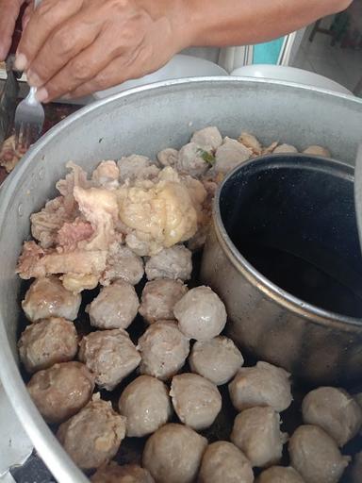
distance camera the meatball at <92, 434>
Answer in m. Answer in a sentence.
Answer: Measured from the camera, the meatball at <92, 434> is 0.503m away.
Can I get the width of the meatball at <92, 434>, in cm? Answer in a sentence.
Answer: In reality, the meatball at <92, 434> is 4.1cm wide.
